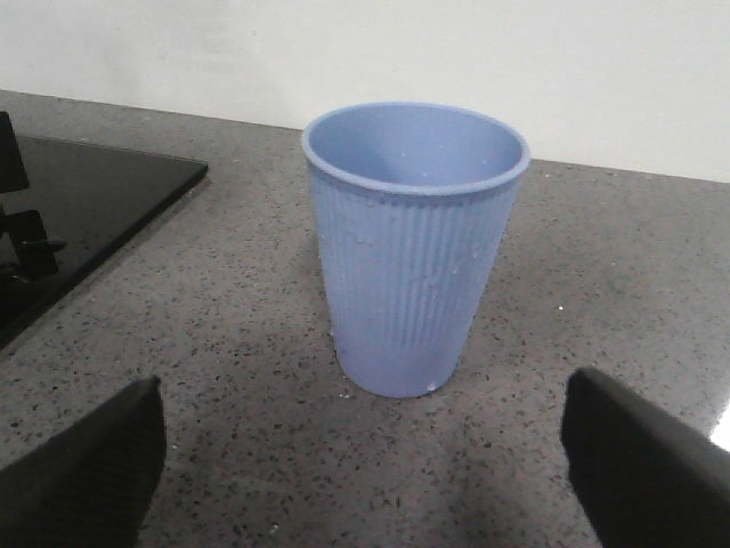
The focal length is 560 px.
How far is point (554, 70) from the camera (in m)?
0.418
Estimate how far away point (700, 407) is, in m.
0.244
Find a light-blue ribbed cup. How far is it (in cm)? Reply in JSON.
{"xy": [437, 211], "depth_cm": 17.0}
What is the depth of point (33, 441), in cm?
21.8
